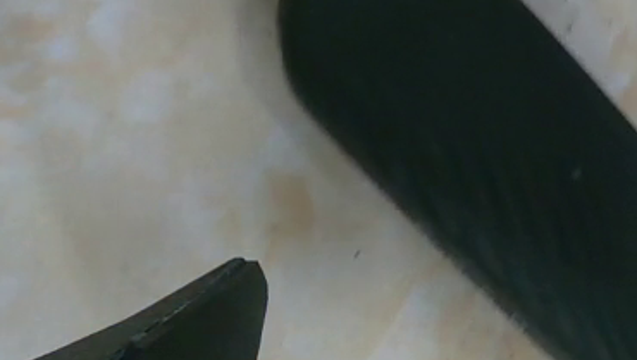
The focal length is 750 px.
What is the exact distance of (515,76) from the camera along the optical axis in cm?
18.2

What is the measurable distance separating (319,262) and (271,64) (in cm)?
5.6

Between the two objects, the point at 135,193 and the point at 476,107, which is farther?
the point at 135,193

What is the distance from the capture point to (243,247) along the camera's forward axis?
0.689 feet

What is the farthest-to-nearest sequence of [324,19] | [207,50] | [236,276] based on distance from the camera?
[207,50] > [324,19] > [236,276]

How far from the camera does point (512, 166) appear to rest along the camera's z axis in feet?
0.601

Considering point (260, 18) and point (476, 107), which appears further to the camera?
point (260, 18)

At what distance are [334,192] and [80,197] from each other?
0.210 feet

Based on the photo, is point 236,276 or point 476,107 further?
point 476,107

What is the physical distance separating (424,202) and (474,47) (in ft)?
0.132

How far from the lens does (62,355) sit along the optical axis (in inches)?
4.05

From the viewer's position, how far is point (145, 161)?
20.4cm

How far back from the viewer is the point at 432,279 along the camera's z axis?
0.717ft

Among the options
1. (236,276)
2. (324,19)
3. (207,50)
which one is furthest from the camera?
(207,50)

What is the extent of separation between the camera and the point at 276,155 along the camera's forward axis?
20.8 cm

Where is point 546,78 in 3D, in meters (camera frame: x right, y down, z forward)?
(0.058, -0.026, 0.184)

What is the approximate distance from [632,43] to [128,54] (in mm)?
145

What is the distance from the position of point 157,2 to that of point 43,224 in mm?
62

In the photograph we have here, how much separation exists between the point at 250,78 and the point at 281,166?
0.97 inches

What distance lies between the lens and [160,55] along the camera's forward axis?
0.201 metres

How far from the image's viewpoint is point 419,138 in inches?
7.07

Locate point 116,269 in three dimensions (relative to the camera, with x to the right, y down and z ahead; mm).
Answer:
(-51, 23, 206)

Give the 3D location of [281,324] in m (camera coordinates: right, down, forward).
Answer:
(-0.009, 0.040, 0.214)
